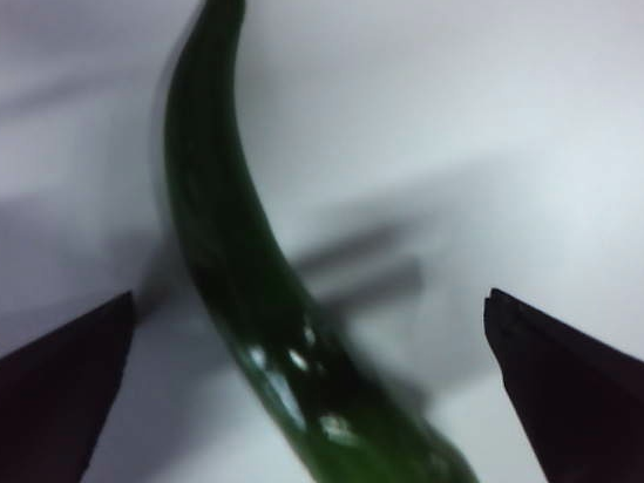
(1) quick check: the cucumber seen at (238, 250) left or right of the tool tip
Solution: left
